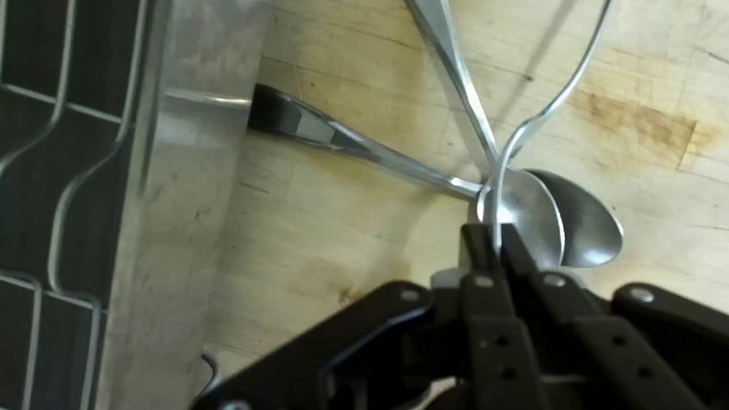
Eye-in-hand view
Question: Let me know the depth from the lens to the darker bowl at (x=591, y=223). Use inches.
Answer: Around 9.1 inches

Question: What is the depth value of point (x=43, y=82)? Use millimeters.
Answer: Around 232 millimeters

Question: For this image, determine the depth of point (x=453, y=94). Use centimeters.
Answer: Around 24.8 centimeters

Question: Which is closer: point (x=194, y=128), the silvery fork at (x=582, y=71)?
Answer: Point (x=194, y=128)

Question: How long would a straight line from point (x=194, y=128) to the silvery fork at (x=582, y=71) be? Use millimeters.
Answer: Around 170 millimeters

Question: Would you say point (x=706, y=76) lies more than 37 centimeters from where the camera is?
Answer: No

